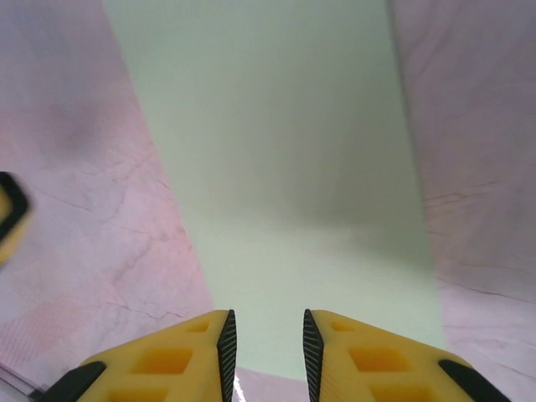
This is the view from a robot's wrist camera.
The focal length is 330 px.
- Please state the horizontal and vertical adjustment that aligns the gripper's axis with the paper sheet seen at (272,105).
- right: 1 mm, up: 53 mm
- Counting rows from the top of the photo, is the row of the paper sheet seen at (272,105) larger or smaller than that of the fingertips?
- smaller
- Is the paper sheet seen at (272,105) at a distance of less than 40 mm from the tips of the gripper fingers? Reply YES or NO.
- NO
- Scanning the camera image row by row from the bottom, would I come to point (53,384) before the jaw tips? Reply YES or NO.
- YES
